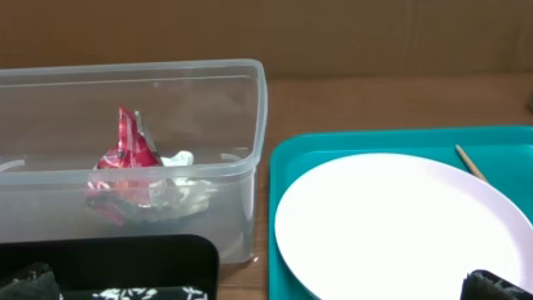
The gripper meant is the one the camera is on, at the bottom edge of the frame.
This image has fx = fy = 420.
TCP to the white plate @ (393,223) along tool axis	0.20 meters.
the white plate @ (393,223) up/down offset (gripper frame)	0.14 meters down.
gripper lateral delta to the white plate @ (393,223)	0.11 meters right.
